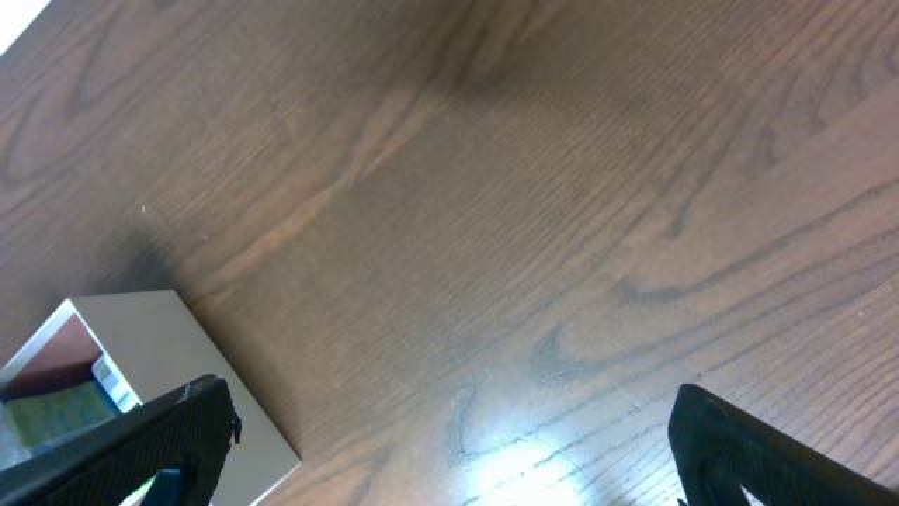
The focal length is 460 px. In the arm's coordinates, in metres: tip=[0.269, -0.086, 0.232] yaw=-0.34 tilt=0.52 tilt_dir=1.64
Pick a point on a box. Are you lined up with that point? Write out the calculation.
Box: pixel (138, 329)
Spot straight below the gripper: (522, 314)
Error right in the image ≈ -0.277 m
Error up in the image ≈ -0.014 m
Image right, in the arm's axes = (cos(yaw), sin(yaw)) = (cos(-0.34), sin(-0.34)) = (0.943, -0.333)
Image up, in the arm's axes = (-sin(yaw), cos(yaw)) = (0.333, 0.943)
Move = error right × image right + error up × image up = -0.277 × (0.943, -0.333) + (-0.014) × (0.333, 0.943) = (-0.266, 0.079) m
Goal = tip + move = (0.269, -0.086) + (-0.266, 0.079) = (0.003, -0.007) m
Distance to move = √((-0.266)² + 0.079²) = 0.277 m
Lined up (within 0.02 m)? 0.277 ≥ 0.02, so no
